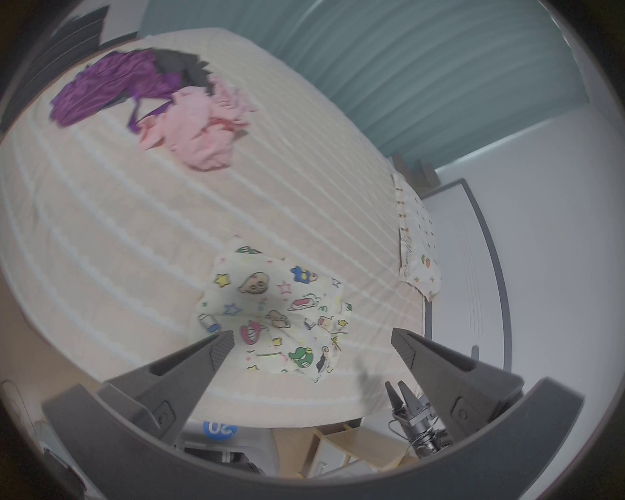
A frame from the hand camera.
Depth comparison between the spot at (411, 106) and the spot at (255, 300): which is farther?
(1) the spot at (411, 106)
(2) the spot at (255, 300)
1
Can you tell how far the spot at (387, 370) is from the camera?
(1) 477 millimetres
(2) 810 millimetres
1
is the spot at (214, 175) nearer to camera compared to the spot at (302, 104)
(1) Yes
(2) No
1
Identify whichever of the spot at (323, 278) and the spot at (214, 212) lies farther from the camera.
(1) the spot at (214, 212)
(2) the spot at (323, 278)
2
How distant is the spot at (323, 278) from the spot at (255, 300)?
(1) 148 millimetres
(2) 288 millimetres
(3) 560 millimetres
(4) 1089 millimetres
1
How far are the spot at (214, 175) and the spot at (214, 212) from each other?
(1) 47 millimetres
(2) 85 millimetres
2
